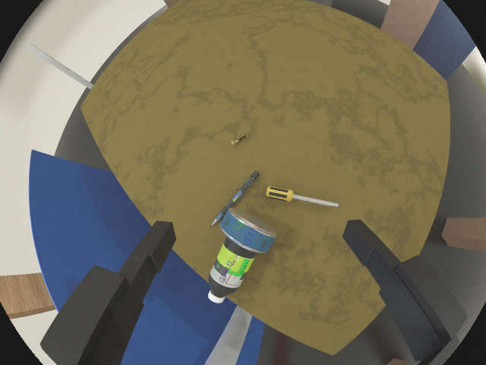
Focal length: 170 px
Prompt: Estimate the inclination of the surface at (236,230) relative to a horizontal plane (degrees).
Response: 13

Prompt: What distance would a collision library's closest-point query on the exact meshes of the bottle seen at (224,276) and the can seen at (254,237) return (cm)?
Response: 0.5

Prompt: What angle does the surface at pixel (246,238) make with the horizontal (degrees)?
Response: 10

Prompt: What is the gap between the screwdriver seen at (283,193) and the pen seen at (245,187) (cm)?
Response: 2.7

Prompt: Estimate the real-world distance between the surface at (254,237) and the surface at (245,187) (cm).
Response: 10.7

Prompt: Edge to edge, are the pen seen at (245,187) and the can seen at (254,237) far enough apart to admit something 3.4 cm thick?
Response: no

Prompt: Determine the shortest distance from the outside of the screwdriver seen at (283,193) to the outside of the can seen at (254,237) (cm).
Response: 4.1

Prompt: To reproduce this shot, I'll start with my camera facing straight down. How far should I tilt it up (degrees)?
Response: 15

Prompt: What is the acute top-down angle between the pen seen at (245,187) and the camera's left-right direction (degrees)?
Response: 48

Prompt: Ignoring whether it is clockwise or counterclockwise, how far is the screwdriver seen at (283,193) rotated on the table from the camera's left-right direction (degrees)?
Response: 13

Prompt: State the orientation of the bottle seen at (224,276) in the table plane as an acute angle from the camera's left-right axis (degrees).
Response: 66

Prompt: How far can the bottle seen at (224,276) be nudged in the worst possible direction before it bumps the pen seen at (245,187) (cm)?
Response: 3.5

